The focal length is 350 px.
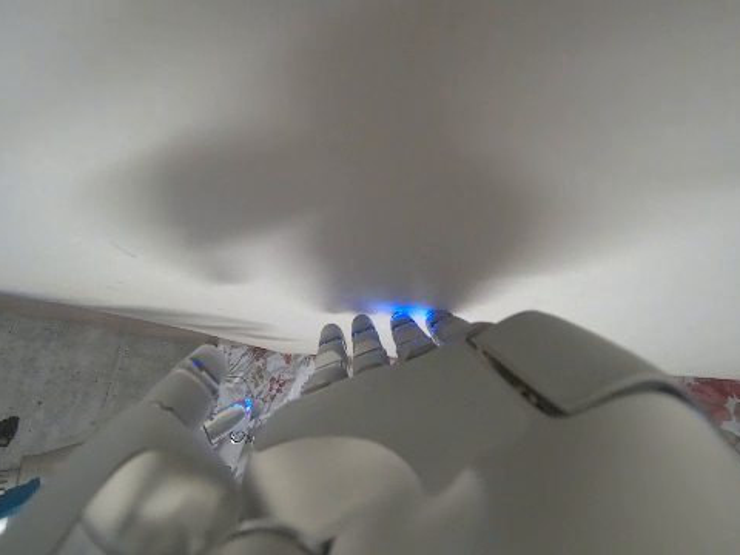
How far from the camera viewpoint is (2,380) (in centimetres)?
61.2

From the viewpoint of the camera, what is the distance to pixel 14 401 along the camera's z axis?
0.621m

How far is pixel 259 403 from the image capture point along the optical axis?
0.796m

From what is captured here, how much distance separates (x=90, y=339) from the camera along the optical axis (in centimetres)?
74.3

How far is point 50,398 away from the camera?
26.19 inches

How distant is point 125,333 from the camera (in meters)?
0.810

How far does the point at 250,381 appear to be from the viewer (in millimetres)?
832

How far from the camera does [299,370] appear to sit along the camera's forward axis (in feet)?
2.494
